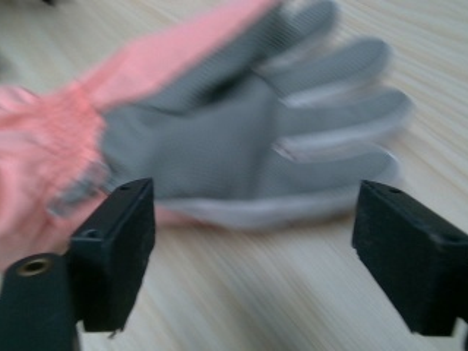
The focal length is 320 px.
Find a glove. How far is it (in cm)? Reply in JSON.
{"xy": [22, 161], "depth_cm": 12.3}
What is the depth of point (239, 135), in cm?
13.1
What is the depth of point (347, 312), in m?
0.129
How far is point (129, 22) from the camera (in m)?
0.231
